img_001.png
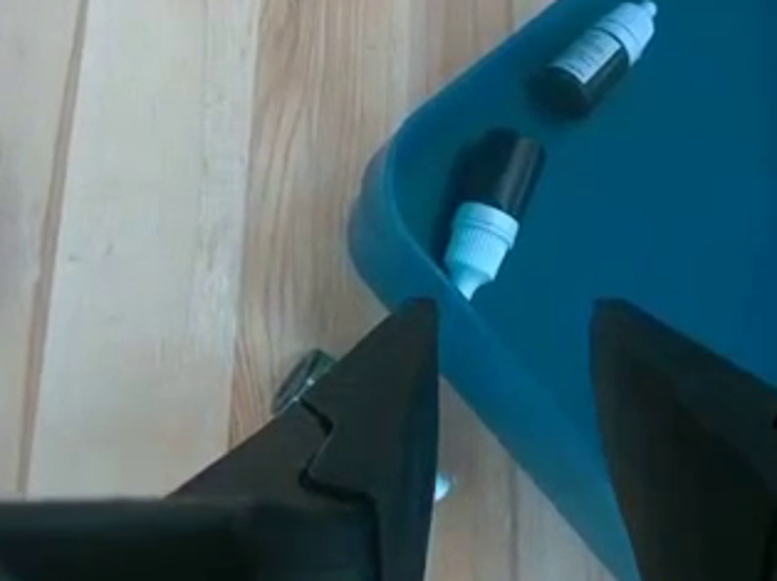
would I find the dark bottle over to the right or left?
Right
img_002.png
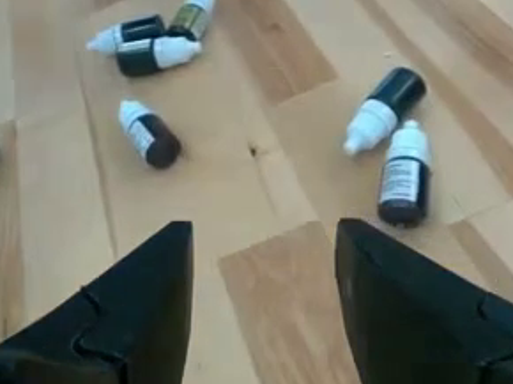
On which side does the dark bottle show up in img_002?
Right
